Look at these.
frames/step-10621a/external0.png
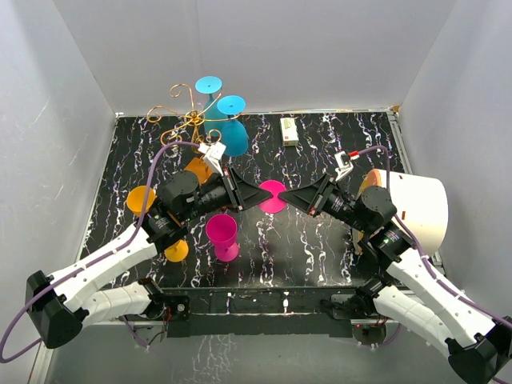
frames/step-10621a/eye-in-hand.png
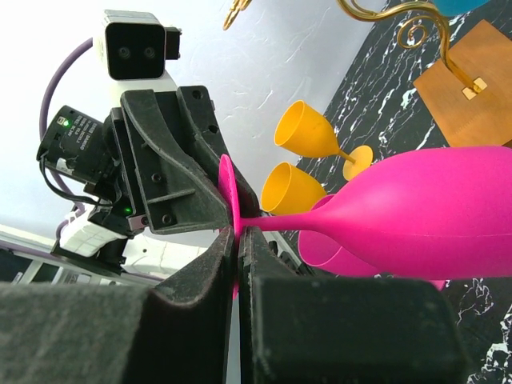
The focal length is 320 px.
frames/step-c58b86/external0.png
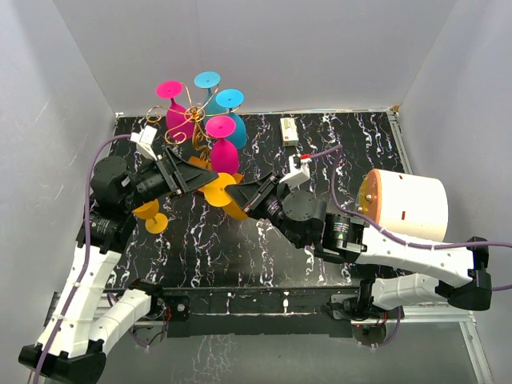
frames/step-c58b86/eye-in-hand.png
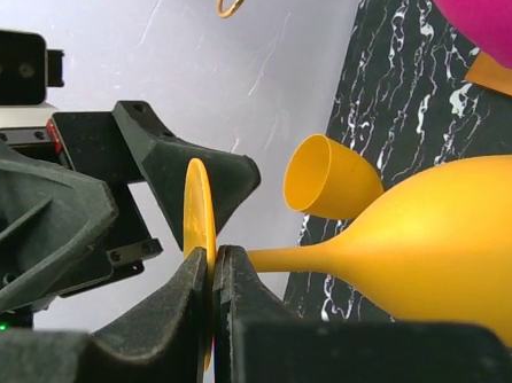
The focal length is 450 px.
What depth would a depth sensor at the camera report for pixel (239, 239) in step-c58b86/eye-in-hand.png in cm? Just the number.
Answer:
74.4
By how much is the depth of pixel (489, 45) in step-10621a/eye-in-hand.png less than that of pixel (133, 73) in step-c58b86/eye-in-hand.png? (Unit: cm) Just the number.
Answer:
23.6
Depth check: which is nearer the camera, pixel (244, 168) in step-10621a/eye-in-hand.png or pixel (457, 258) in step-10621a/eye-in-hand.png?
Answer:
pixel (457, 258) in step-10621a/eye-in-hand.png
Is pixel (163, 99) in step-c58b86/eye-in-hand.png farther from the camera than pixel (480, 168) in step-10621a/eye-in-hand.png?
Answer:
Yes.
